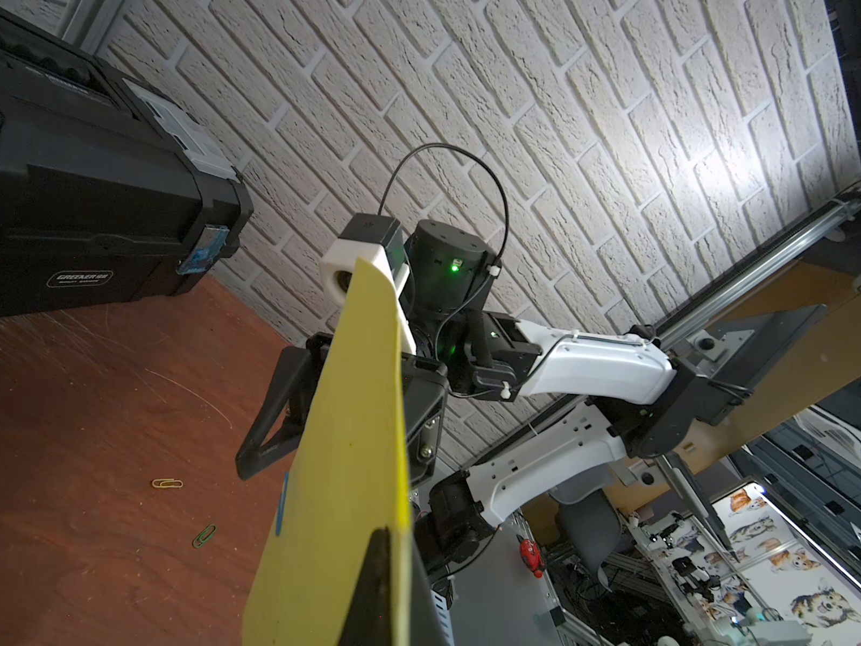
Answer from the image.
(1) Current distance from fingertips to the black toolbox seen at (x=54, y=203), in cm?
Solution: Around 34.1 centimetres
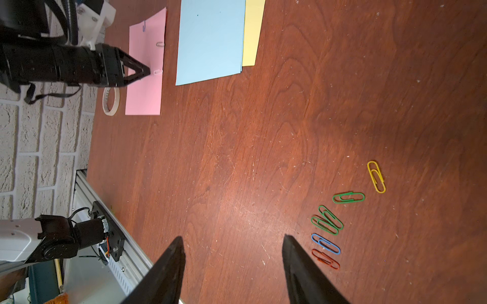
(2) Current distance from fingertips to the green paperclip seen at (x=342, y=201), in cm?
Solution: Around 13.9 centimetres
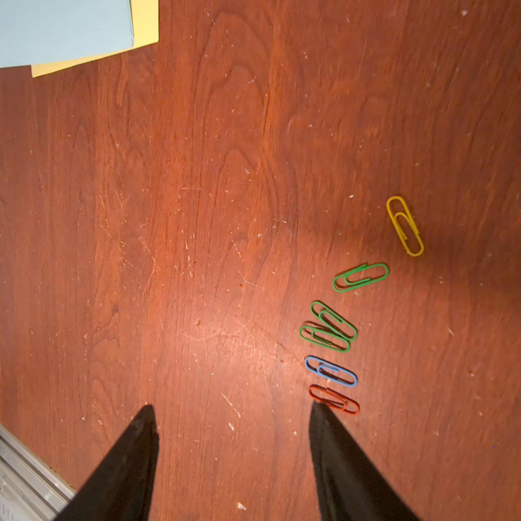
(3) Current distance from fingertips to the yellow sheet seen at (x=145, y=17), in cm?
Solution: Around 23.1 centimetres
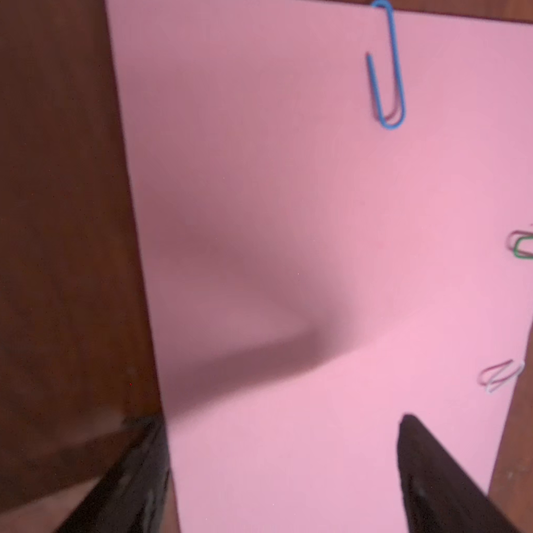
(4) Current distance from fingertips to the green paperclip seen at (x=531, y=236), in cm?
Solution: Around 11.1 centimetres
